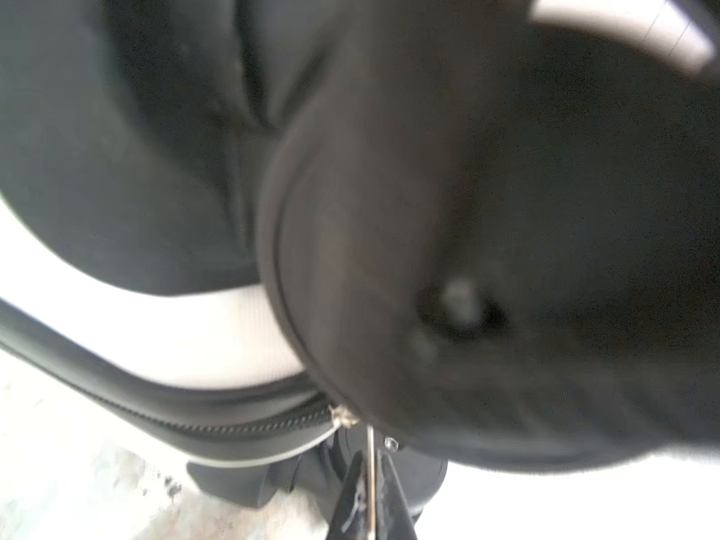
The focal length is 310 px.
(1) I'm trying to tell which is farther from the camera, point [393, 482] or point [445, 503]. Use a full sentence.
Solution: Of point [393, 482] and point [445, 503], the more distant from the viewpoint is point [445, 503].
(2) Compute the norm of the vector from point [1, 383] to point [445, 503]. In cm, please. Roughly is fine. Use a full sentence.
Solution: Point [1, 383] and point [445, 503] sit about 28 cm from each other.
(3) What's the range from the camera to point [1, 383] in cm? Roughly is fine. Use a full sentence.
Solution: The scene depth at point [1, 383] is 19 cm.
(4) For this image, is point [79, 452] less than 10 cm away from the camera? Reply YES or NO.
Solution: NO
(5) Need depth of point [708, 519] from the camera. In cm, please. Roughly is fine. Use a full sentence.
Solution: The camera is separated from point [708, 519] by 18 cm.
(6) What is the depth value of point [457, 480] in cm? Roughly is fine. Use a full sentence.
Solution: The estimated depth of point [457, 480] from the camera is 18 cm.
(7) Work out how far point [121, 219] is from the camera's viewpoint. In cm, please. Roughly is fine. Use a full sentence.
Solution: The camera's distance to point [121, 219] comes out to 6 cm.
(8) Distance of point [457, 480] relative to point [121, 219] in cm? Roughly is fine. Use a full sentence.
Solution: Between point [121, 219] and point [457, 480], the distance is 20 cm.
